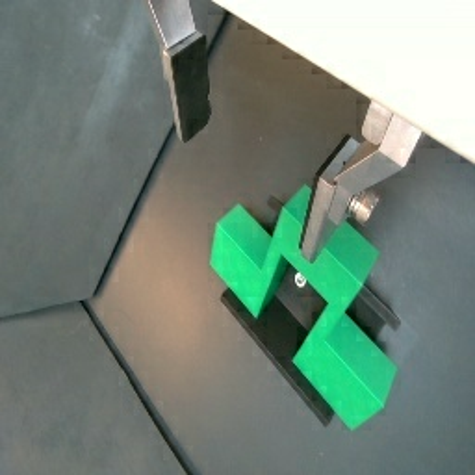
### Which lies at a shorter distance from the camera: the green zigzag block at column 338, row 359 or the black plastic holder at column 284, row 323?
The green zigzag block

